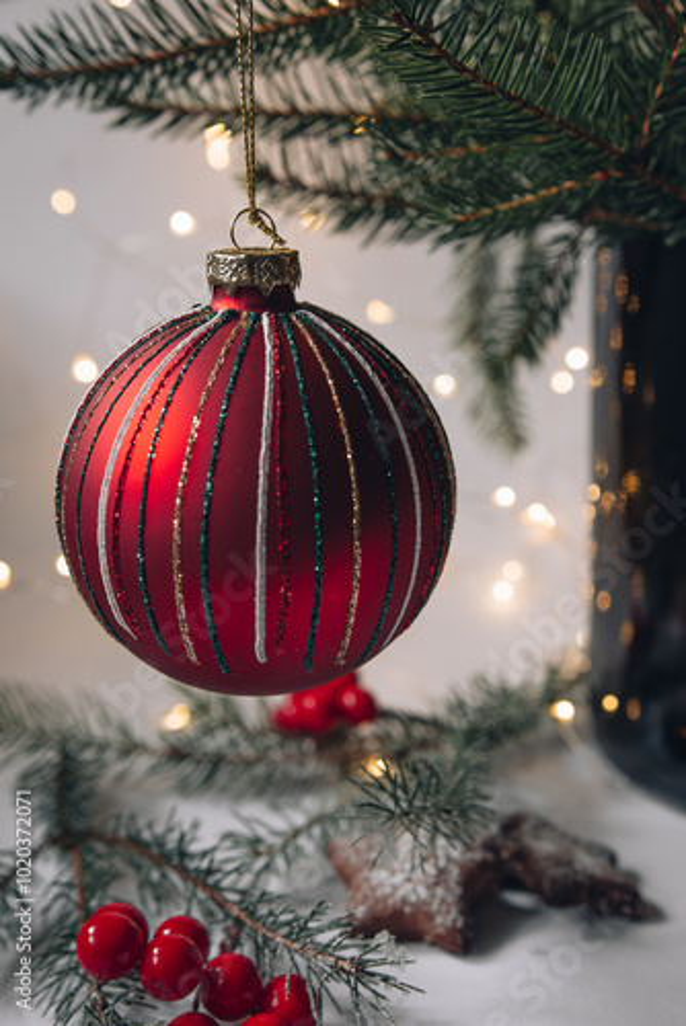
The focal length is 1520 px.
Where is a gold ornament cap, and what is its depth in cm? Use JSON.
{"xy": [253, 269], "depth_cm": 31.4}
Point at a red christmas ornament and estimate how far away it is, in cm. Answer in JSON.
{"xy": [257, 491], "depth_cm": 29.5}
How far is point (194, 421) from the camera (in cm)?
29.8
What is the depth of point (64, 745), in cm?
46.9
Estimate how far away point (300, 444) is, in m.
0.30
